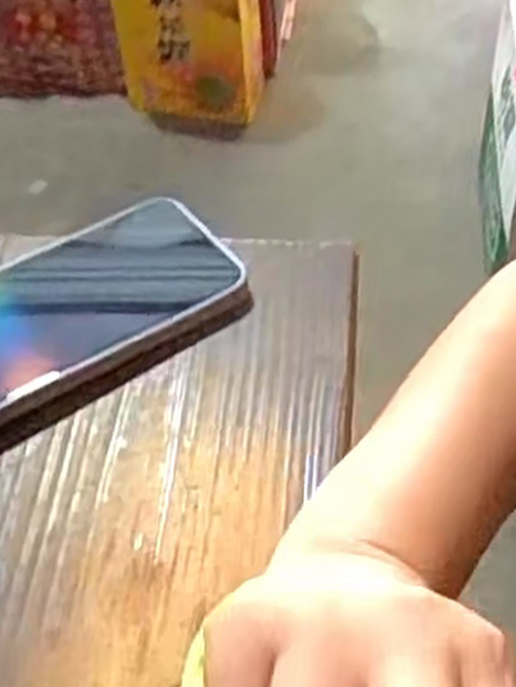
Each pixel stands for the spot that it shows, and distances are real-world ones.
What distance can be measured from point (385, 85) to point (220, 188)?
0.426 meters

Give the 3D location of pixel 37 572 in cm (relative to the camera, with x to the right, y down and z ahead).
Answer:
(-7.9, 8.3, 37.4)

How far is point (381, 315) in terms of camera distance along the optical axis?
1.315 m

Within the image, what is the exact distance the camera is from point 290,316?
0.450 m

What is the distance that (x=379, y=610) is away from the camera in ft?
0.815

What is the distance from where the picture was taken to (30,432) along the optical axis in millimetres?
415

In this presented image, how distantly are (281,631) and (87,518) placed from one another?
5.77 inches

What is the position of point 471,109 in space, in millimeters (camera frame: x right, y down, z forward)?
(376, -407, 1801)

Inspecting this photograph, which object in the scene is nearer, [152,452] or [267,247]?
[152,452]

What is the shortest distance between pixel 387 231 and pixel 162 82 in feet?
1.587

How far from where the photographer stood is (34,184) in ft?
5.514

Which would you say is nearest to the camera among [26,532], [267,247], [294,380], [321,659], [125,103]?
[321,659]

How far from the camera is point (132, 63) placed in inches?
68.77

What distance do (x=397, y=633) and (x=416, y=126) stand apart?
5.271ft

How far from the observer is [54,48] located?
5.933ft

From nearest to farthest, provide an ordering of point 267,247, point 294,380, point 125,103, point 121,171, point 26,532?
point 26,532 < point 294,380 < point 267,247 < point 121,171 < point 125,103

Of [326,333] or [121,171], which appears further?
[121,171]

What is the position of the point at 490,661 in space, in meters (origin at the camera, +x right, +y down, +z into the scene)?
(0.058, 0.080, 0.247)

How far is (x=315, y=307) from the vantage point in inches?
17.87

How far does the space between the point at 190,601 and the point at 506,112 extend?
120.1 centimetres

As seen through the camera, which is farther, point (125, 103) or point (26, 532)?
point (125, 103)

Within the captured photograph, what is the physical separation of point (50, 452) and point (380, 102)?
152.2 centimetres

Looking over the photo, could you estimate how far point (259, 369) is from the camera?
0.432m
